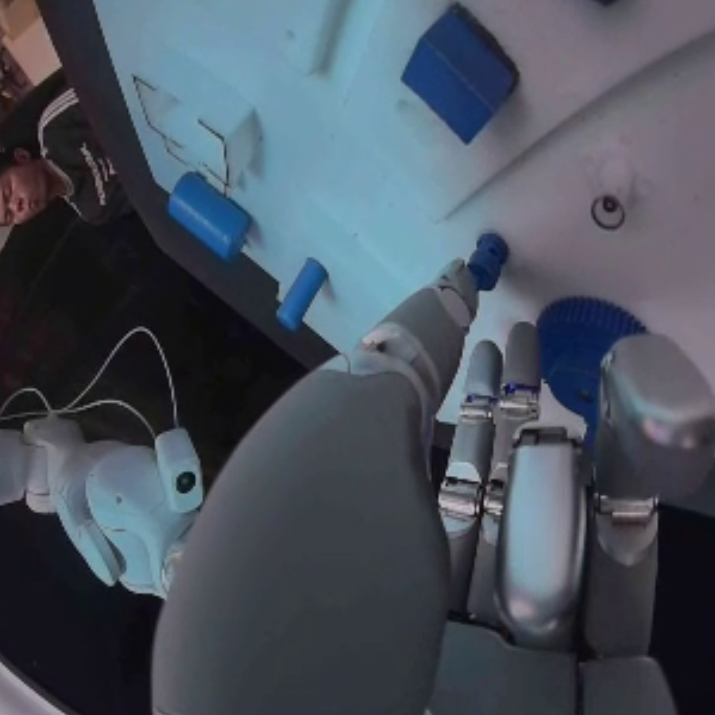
### If you measured straight from the blue gear at (589, 356) to the point at (275, 153) with a ruler, what would you get? A rough figure will do.
About 17cm

### For the blue gear at (589, 356) and the point at (322, 237), which is farther from the camera?
The point at (322, 237)

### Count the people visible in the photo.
There is one person visible.

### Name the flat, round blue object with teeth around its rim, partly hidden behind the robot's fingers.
It is a gear.

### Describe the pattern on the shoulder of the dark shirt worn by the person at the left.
White stripes

